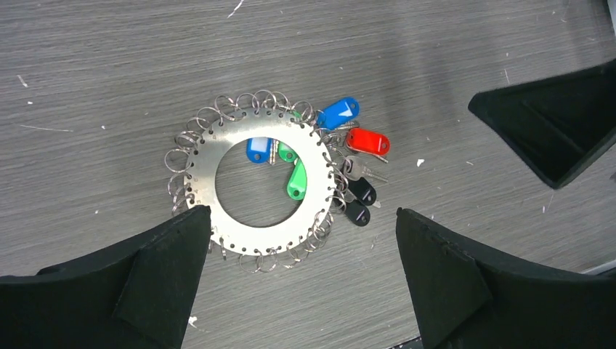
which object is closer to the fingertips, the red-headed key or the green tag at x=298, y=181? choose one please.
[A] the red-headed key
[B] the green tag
[B] the green tag
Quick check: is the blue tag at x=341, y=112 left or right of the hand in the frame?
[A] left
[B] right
[B] right
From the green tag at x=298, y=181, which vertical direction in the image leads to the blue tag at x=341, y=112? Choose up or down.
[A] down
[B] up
[B] up
